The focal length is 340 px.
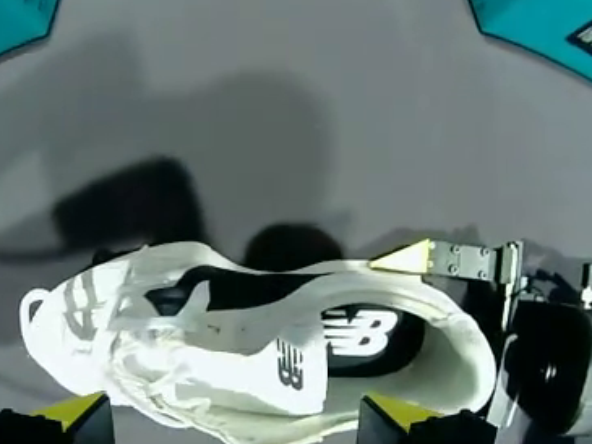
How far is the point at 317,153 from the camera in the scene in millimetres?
244

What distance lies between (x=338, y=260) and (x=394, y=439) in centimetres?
16.9

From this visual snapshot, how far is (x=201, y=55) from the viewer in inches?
9.56

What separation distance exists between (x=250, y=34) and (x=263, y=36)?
0.034 feet

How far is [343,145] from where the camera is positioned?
245 mm

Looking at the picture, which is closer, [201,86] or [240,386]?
[240,386]

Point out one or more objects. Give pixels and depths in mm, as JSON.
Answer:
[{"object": "shoe", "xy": [248, 350], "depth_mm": 147}]

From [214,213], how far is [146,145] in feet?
0.248

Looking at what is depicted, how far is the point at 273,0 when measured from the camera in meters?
0.248

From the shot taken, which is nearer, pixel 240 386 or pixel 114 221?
pixel 240 386

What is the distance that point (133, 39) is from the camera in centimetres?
24.0

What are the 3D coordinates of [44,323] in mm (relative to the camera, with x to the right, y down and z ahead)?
(-166, 62, 175)

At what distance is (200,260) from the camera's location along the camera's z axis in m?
0.217

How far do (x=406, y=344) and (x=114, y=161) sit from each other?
245 mm

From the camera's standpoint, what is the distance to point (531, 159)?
255 mm

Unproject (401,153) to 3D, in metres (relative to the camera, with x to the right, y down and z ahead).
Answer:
(0.079, -0.053, 0.247)

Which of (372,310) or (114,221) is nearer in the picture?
(372,310)

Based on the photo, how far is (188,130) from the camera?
0.240m
